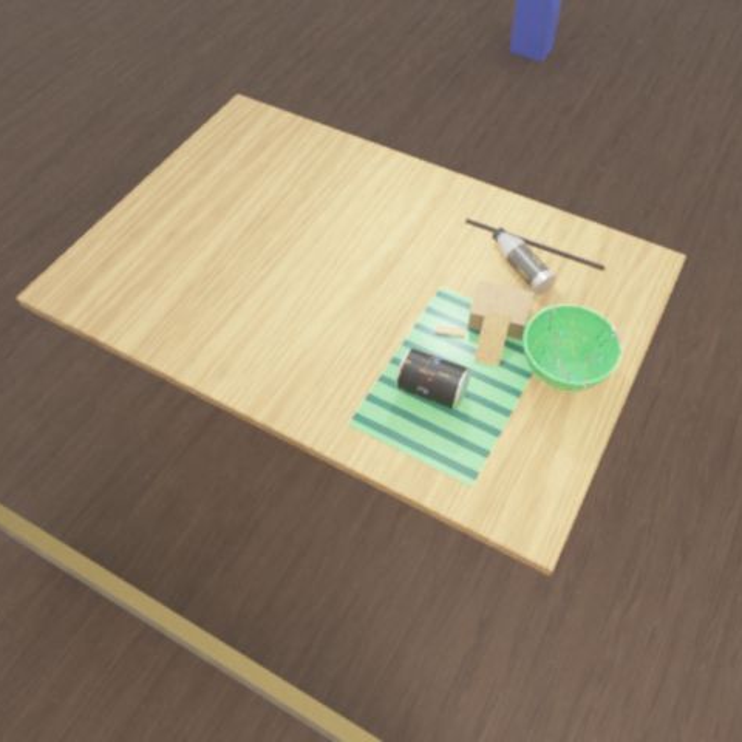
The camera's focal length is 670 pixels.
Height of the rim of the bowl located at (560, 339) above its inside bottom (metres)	0.08
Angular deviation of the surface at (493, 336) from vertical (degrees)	56
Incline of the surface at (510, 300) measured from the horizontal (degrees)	0
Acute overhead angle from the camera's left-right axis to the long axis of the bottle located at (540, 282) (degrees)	61
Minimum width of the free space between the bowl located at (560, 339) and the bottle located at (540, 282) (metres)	0.09
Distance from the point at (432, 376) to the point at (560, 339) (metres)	0.26
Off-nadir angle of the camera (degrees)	33
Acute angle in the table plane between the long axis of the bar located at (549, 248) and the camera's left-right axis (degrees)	28
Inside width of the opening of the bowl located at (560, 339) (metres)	0.15
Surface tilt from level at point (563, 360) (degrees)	0
